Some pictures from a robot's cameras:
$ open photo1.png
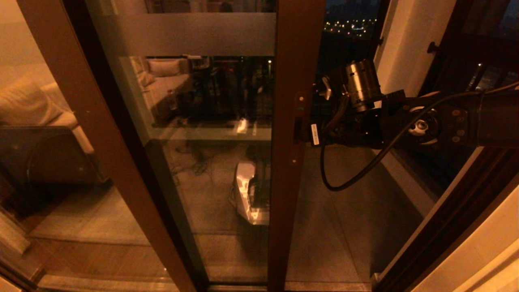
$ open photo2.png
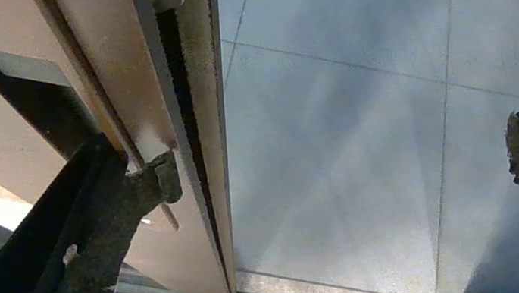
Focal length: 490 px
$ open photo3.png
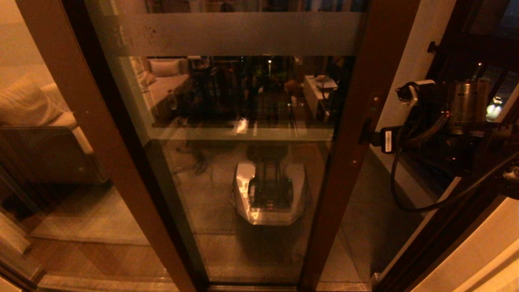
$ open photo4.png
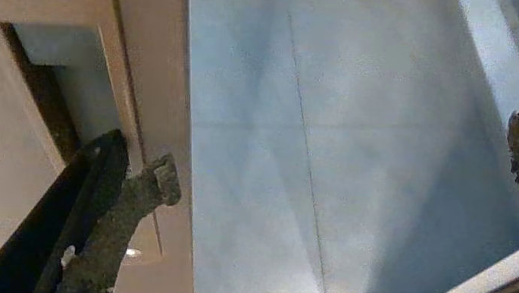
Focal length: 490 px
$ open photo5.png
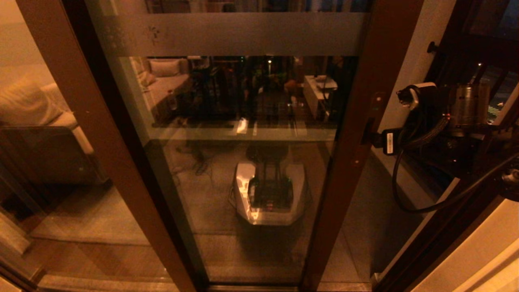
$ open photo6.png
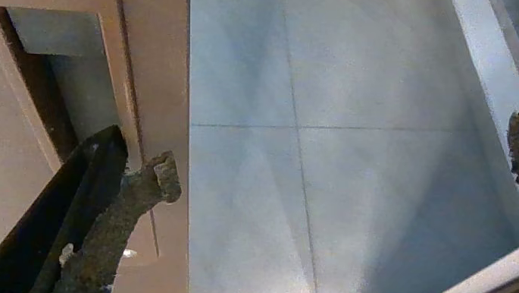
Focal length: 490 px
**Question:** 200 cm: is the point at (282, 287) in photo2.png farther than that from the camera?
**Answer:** nope

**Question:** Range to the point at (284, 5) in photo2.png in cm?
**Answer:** roughly 134.8 cm

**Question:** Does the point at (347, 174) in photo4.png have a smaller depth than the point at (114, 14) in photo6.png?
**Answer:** nope

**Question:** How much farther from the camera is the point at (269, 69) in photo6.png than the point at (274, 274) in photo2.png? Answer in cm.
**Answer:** 26.6 cm

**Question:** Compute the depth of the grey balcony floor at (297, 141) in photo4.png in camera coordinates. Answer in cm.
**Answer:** roughly 134.5 cm

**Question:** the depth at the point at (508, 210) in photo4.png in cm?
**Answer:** roughly 131.9 cm

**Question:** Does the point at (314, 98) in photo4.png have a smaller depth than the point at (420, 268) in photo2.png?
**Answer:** nope

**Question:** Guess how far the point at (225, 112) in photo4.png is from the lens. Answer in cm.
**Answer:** roughly 135.9 cm

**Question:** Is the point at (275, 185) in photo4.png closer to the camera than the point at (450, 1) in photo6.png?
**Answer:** yep

